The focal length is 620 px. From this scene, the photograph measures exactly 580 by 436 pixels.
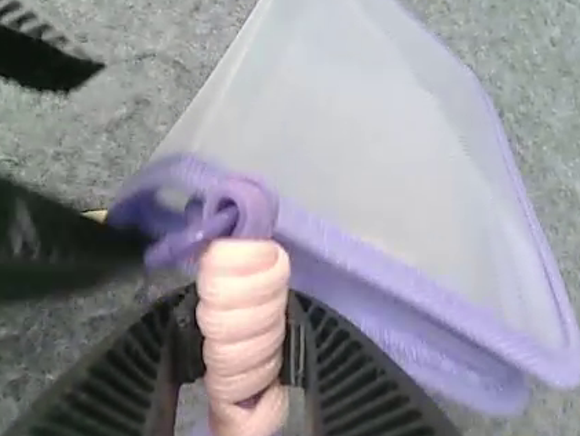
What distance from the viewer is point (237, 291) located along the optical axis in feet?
0.374

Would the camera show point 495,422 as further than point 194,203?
Yes

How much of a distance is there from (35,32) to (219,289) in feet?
0.245

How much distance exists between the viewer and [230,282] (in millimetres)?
115

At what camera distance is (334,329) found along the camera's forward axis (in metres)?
0.116

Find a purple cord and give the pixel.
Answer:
(203, 218)

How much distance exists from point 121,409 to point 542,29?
35.1 centimetres

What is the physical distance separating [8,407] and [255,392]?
13.2 centimetres

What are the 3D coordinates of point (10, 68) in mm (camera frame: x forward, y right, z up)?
(142, -64, 34)

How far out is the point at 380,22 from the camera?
1.052 feet

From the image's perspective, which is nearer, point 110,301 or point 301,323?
point 301,323

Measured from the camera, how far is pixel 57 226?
0.383ft

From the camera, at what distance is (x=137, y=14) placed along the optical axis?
0.931 feet

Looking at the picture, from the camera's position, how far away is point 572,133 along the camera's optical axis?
342 millimetres

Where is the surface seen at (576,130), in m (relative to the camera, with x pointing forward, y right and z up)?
(0.344, 0.158, 0.048)

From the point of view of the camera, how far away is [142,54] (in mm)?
277

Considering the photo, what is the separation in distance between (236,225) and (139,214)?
3.1 cm

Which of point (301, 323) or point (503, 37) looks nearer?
point (301, 323)
